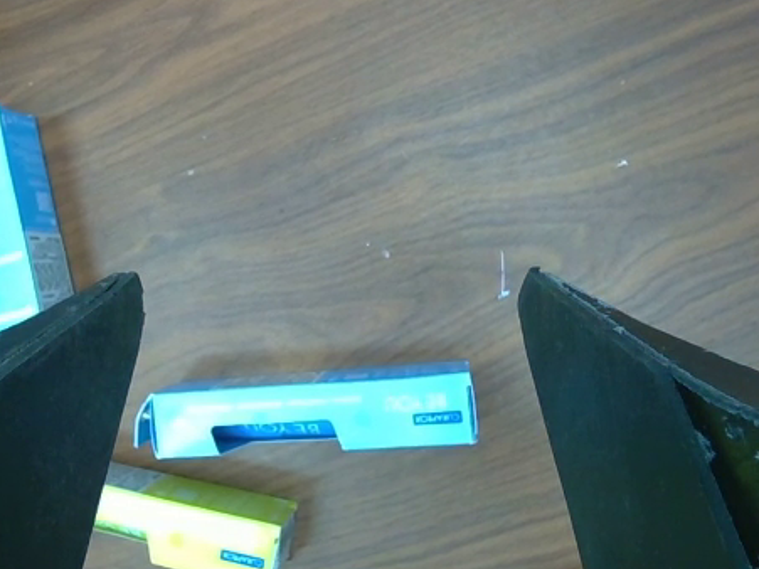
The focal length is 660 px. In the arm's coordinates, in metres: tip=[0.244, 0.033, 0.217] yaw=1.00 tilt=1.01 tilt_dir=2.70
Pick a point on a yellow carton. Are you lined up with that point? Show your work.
Yellow carton: pixel (196, 526)
Going straight down, the gripper lands at: (411, 287)
Error right in the image ≈ -0.103 m
Error up in the image ≈ -0.117 m
Image right, in the arm's axes = (cos(yaw), sin(yaw)) = (cos(1.00), sin(1.00)) = (0.540, 0.841)
Image up, in the arm's axes = (-sin(yaw), cos(yaw)) = (-0.841, 0.540)
Move = error right · image right + error up · image up = -0.103 · (0.540, 0.841) + (-0.117) · (-0.841, 0.540) = (0.043, -0.150) m
Goal = tip + move = (0.244, 0.033) + (0.043, -0.150) = (0.287, -0.117) m
Distance to move = √(0.043² + (-0.150)²) = 0.156 m
Lined up (within 0.02 m)? 0.156 ≥ 0.02, so no
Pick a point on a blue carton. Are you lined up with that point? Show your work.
Blue carton: pixel (307, 408)
Going straight down, the gripper lands at: (411, 287)
Error right in the image ≈ -0.046 m
Error up in the image ≈ -0.057 m
Image right, in the arm's axes = (cos(yaw), sin(yaw)) = (cos(1.00), sin(1.00)) = (0.540, 0.841)
Image up, in the arm's axes = (-sin(yaw), cos(yaw)) = (-0.841, 0.540)
Move = error right · image right + error up · image up = -0.046 · (0.540, 0.841) + (-0.057) · (-0.841, 0.540) = (0.023, -0.069) m
Goal = tip + move = (0.244, 0.033) + (0.023, -0.069) = (0.267, -0.036) m
Distance to move = √(0.023² + (-0.069)²) = 0.073 m
Lined up (within 0.02 m)? 0.073 ≥ 0.02, so no
